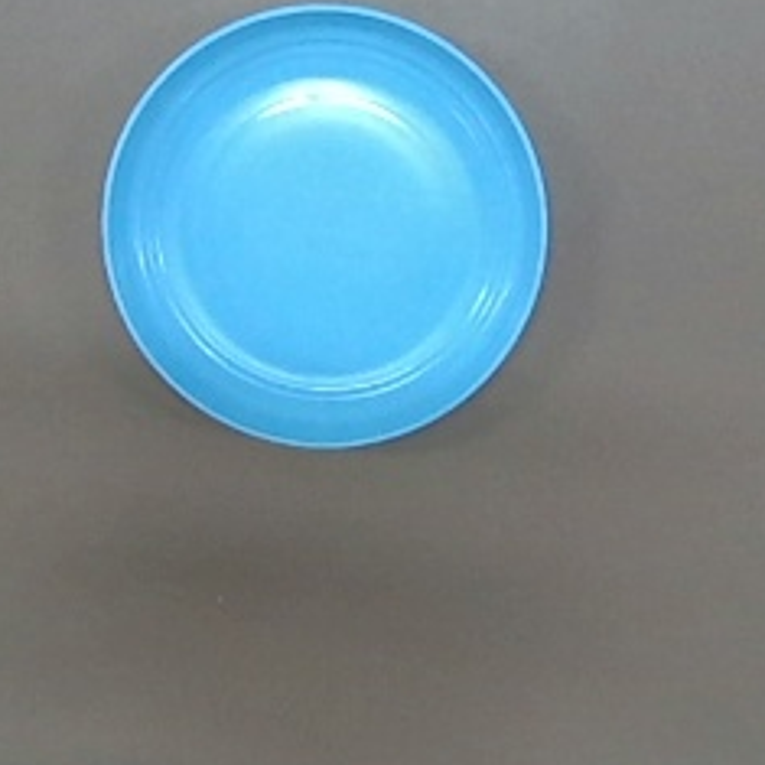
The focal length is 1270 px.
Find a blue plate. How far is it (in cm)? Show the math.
Pixel: (323, 200)
Opposite edges: (105, 224), (545, 224)
Apparent size = 545 - 105 = 440 px
Physical size: about 19.5 cm
Distance = focal length * physical size / apparent size = 1270 * 19.5 / 440 = 56.3 cm
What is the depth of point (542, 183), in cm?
55.1
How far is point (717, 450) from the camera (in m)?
0.602
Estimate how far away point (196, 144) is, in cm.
56.7
